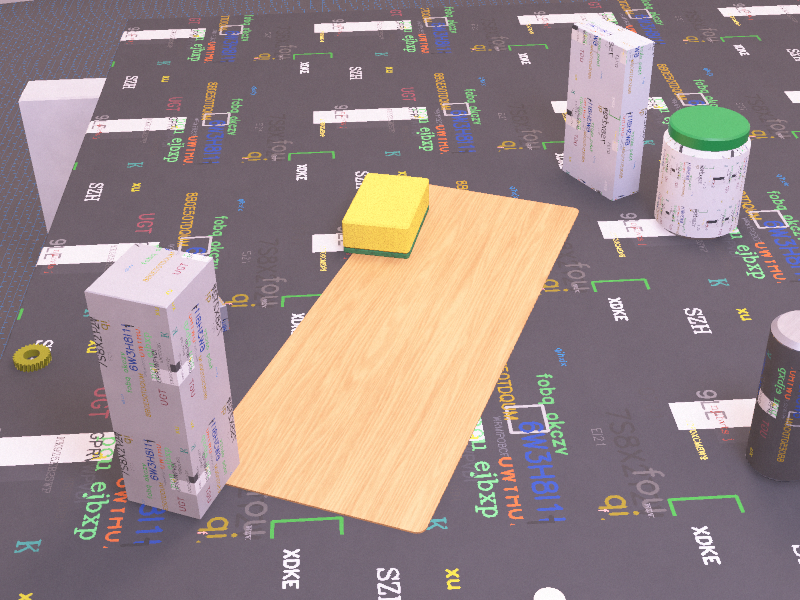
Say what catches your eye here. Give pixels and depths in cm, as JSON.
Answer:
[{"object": "sponge", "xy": [386, 216], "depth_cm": 118.9}, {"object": "jar", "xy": [702, 172], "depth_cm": 116.5}]

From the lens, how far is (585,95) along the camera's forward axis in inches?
49.83

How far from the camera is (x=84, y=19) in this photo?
400.1 centimetres

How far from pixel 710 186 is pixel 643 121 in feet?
0.399

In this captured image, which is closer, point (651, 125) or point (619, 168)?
point (619, 168)

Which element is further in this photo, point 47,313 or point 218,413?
point 47,313

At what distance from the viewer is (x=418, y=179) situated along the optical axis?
1253mm

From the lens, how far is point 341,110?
149.4cm

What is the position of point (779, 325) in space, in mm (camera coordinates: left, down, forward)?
(-282, 19, 860)

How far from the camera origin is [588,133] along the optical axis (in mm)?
1283

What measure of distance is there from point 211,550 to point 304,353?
0.246m

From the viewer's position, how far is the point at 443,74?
158.2 cm

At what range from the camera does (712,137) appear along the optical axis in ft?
3.771

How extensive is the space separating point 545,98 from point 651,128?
0.503 feet

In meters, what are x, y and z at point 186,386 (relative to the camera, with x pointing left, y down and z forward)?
(0.152, 0.062, 0.826)

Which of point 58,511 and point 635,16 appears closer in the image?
point 58,511

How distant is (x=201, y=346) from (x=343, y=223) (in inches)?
14.75

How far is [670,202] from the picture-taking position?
120.4 cm
